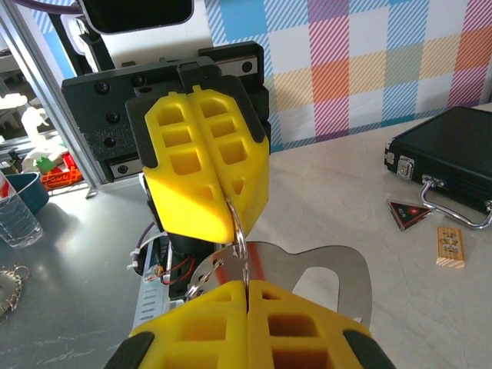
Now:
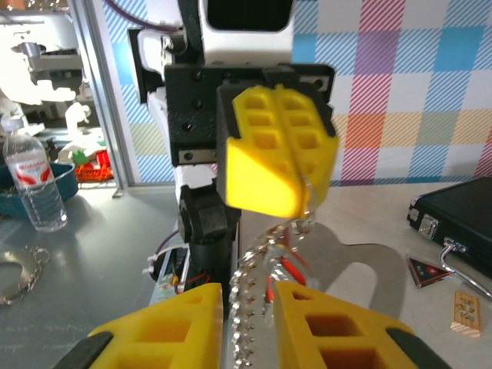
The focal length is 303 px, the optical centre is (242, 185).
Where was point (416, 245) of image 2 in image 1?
[396, 188]
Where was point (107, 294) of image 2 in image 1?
[94, 298]
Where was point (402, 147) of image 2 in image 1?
[371, 91]
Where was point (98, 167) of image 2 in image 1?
[67, 170]
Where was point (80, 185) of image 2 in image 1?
[51, 192]
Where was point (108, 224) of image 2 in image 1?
[86, 226]
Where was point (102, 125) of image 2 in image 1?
[57, 126]
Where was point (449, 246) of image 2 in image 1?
[427, 183]
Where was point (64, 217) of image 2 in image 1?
[38, 229]
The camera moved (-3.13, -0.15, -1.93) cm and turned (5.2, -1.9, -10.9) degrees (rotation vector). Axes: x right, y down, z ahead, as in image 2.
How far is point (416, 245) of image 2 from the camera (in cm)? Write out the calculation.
Same point in image 1: (396, 188)
Lens distortion: small
Without the rotation = (396, 188) rotated by (-5.2, 1.9, 10.9) degrees = (404, 247)
Disparity in x = 404 - 416 = -12 px
Pixels from centre = 404 - 242 = 162 px
Depth = (focal length * move right - pixels from centre * move ahead) / disparity = (303 * (-3.13) - 162 * (-1.93)) / (-12) = (-948.39 - (-312.66)) / (-12) = -635.73 / (-12) = 53.0 cm
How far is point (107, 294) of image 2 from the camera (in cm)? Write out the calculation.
Same point in image 1: (94, 298)
Lens distortion: small
Without the rotation = (94, 298) rotated by (-5.2, 1.9, 10.9) degrees = (80, 298)
Disparity in x = 80 - 107 = -27 px
Pixels from centre = 80 - 242 = -162 px
Depth = (focal length * move right - pixels from centre * move ahead) / disparity = (303 * (-3.13) - (-162) * (-1.93)) / (-27) = (-948.39 - 312.66) / (-27) = -1261.05 / (-27) = 46.7 cm
